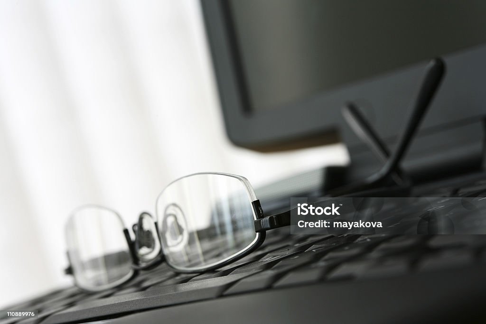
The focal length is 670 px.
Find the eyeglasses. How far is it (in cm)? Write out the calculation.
Location: (208, 216)
Edge pixels: (68, 271), (436, 90)
Apparent size = √((436 - 68)² + (271 - 90)²) = 410 px
Real size ≈ 16.4 cm
Depth = focal length · real size / apparent size = 670 · 16.4 / 410 = 26.8 cm
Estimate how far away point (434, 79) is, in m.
0.31
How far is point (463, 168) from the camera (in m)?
0.34
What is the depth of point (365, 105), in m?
0.38
